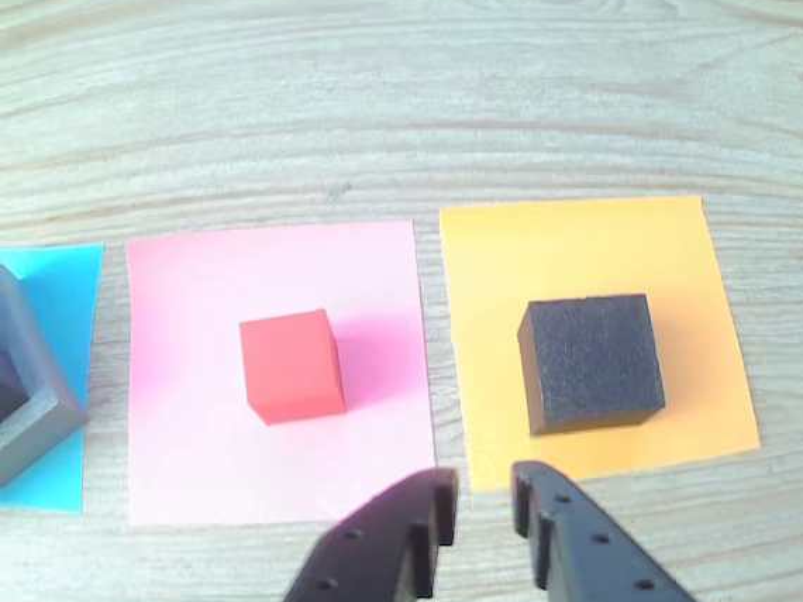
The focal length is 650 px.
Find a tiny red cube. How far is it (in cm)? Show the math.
Pixel: (290, 367)
Edge pixels: (245, 375), (338, 360)
Size in pixels = sqrt((338 - 245)^2 + (375 - 360)^2) = 94 px
Actual size: about 4.1 cm
Distance from the camera = focal length * actual size / size in pixels = 650 * 4.1 / 94 = 28.4 cm
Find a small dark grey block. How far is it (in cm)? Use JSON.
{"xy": [592, 364], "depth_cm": 27.2}
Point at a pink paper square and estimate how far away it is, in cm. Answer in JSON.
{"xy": [183, 403], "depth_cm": 29.5}
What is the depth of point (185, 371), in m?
0.301
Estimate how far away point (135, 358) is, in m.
0.303
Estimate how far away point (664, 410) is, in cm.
29.9
